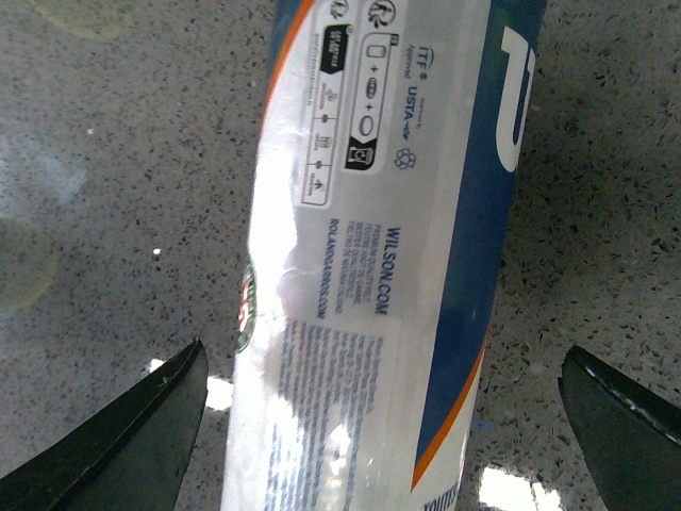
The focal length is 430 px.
Camera-to-surface at 192,96 range? [cm] Leave out the unit. 19.5
Order the surface at 264,134 and the surface at 469,452 by distance to the camera: which is closest? surface at 264,134
Camera-to-surface at 485,134 range? [cm] Leave out the unit. 9.6
Depth to the surface at 46,445, please. [cm] Leave out the unit. 24.6
From the surface at 469,452, how far is the surface at 192,96? [cm] Leave out the unit. 19.2
I'd like the distance from the camera to the surface at 29,225. [cm] Leave out the unit. 24.0
